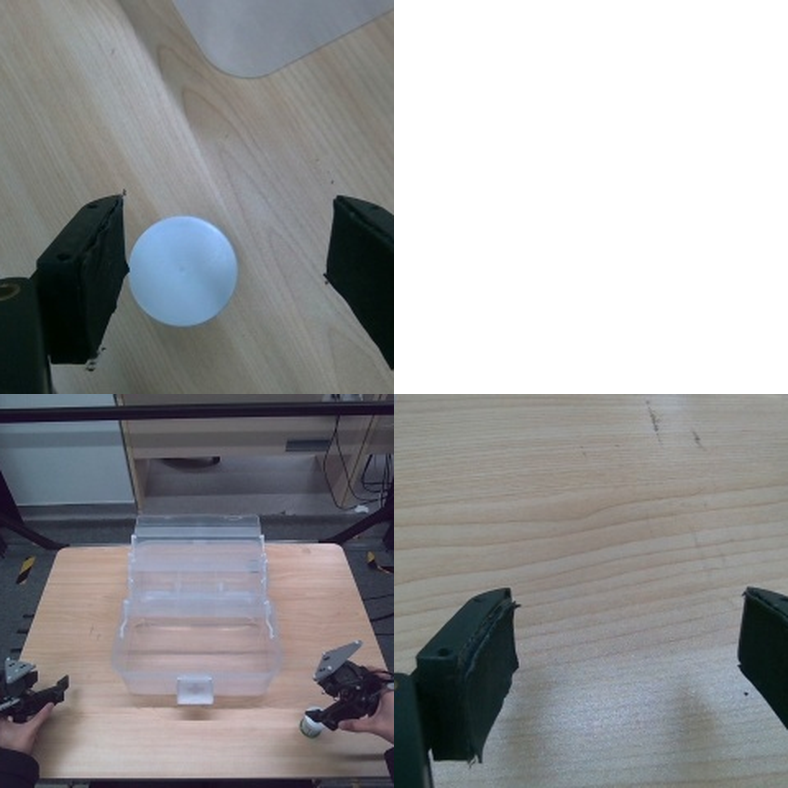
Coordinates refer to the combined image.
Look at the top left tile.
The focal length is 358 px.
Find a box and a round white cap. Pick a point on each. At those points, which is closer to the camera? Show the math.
Box: pixel (276, 32), depth ≈ 20.2 cm
Round white cap: pixel (181, 270), depth ≈ 14.3 cm
Comparison: 14.3 < 20.2
Closer: round white cap
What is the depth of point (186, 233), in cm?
14.6
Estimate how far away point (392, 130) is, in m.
0.197
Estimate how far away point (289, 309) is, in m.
0.183
